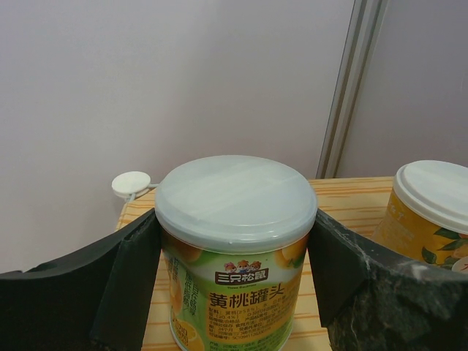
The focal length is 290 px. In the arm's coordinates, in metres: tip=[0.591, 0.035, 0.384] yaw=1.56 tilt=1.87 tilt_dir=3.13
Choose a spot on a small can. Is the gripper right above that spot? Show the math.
Small can: pixel (236, 215)
Where the gripper would land: (235, 214)
Offset right in the image: about 0.000 m
Offset up in the image: about -0.039 m
Image right, in the arm's axes = (cos(yaw), sin(yaw)) = (cos(1.56), sin(1.56)) = (0.011, 1.000)
Image up, in the arm's axes = (-sin(yaw), cos(yaw)) = (-1.000, 0.011)
Move = offset right * image right + offset up * image up = 0.000 * (0.011, 1.000) + (-0.039) * (-1.000, 0.011) = (0.039, 0.000) m
Goal = tip + move = (0.591, 0.035) + (0.039, 0.000) = (0.630, 0.035) m
Length of the move = sqrt(0.039^2 + 0.000^2) = 0.039 m
Lined up (within 0.02 m)? 0.039 >= 0.02, so no
